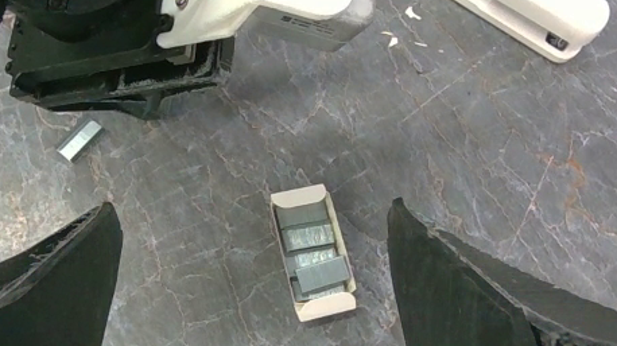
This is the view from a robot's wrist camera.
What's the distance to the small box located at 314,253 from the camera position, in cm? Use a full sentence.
The distance from the camera to the small box located at 314,253 is 30.6 centimeters.
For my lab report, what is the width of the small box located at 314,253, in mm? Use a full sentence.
The small box located at 314,253 measures 33 millimeters across.
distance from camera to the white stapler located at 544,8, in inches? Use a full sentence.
The white stapler located at 544,8 sits 13.3 inches from the camera.
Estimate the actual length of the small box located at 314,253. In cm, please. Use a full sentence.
Along its longest axis, the small box located at 314,253 measures 6.6 centimeters.
